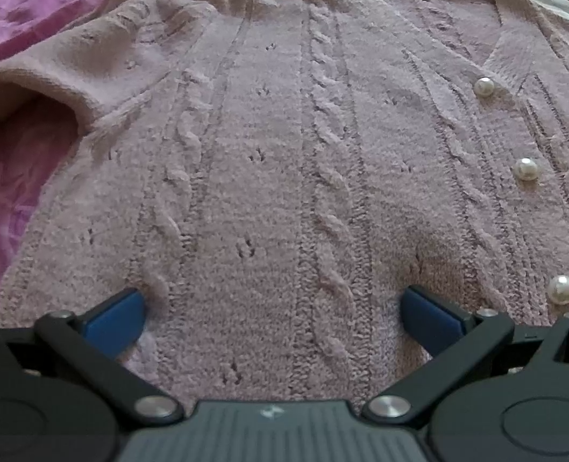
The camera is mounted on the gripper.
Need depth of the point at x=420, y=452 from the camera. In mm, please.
51

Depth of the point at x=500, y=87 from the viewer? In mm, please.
209

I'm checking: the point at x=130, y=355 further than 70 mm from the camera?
Yes.

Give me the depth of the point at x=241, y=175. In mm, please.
180

